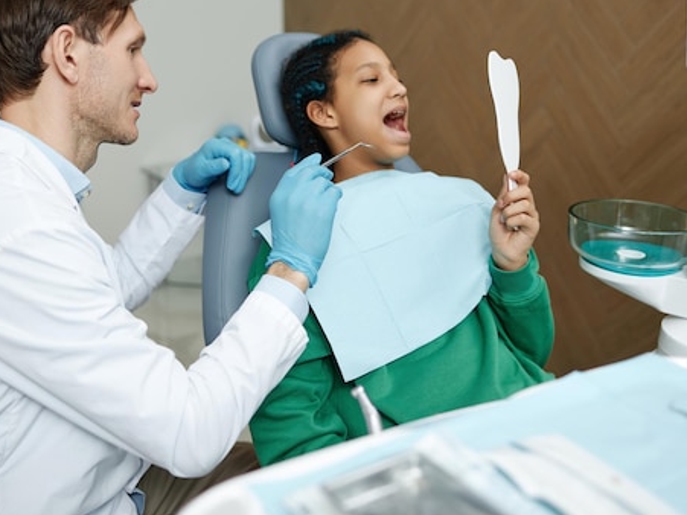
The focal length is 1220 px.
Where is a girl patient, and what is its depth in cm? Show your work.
Location: (399, 268)
Opposite edges: (363, 34), (418, 418)
Apparent span = sqrt((418 - 363)^2 + (418 - 34)^2) = 388 px
Actual span: about 64.6 cm
Distance = focal length * actual span / apparent span = 1220 * 64.6 / 388 = 203.1 cm
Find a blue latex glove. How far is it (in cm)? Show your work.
Location: (303, 217)
Opposite edges: (296, 270), (313, 154)
Apparent span = sqrt((313 - 296)^2 + (270 - 154)^2) = 117 px
Actual span: about 18.0 cm
Distance = focal length * actual span / apparent span = 1220 * 18.0 / 117 = 187.7 cm
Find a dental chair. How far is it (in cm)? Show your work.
Location: (252, 200)
Opposite edges: (206, 340), (297, 32)
Apparent span = sqrt((297 - 206)^2 + (340 - 32)^2) = 321 px
Actual span: about 54.6 cm
Distance = focal length * actual span / apparent span = 1220 * 54.6 / 321 = 207.5 cm
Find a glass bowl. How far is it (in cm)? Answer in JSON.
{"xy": [631, 235], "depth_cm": 202.4}
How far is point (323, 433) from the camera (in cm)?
189.7
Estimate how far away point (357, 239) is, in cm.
202.8
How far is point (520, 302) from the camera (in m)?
2.04
